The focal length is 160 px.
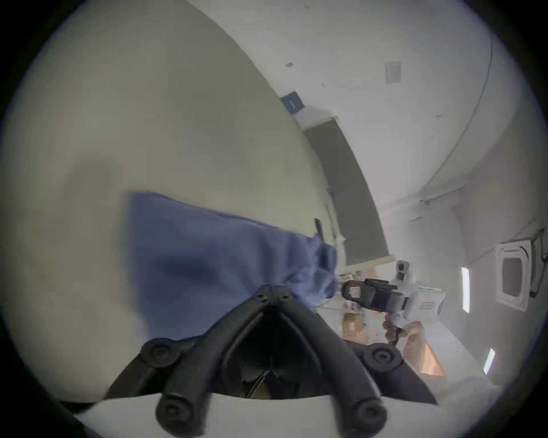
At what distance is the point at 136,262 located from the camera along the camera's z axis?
8.2 cm

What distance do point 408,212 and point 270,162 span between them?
4.359 metres

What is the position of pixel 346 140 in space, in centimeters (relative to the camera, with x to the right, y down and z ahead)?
(54.8, -60.4, 106.5)

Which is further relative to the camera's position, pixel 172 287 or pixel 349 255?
pixel 349 255

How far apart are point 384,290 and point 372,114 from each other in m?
1.642

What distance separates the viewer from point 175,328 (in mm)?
89

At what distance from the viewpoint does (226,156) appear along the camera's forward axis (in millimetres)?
215

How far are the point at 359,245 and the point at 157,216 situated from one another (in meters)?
1.009

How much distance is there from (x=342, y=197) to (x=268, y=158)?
31.05 inches

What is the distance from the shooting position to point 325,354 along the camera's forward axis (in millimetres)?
46

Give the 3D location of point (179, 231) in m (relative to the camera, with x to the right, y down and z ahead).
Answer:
(-0.079, 0.010, 0.121)

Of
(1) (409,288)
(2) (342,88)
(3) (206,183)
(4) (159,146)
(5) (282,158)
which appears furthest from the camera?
(2) (342,88)

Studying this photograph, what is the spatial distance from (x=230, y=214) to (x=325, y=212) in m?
0.706

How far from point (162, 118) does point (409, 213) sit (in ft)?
15.114

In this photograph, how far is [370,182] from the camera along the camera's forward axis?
95.10 inches

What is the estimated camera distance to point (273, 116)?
20.75 inches

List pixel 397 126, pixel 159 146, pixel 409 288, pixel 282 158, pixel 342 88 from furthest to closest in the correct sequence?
pixel 397 126 → pixel 342 88 → pixel 282 158 → pixel 409 288 → pixel 159 146

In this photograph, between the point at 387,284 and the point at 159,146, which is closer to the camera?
the point at 159,146

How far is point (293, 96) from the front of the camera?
0.973m

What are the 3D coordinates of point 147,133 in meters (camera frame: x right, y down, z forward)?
(-0.119, -0.081, 0.106)

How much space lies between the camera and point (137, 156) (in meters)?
0.098

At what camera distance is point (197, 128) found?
170mm

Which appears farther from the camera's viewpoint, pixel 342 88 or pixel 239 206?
pixel 342 88
